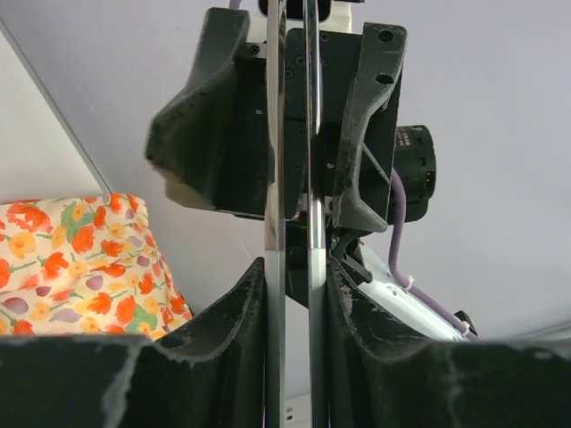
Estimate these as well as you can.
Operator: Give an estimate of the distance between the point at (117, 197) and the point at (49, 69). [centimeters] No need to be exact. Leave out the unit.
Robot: 26
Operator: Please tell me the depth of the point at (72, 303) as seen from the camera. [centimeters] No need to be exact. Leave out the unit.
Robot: 48
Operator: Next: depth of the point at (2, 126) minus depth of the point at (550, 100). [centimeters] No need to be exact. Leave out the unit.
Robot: -10
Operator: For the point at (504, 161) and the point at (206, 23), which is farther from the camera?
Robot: point at (504, 161)
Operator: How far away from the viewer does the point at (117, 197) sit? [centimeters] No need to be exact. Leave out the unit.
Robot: 61
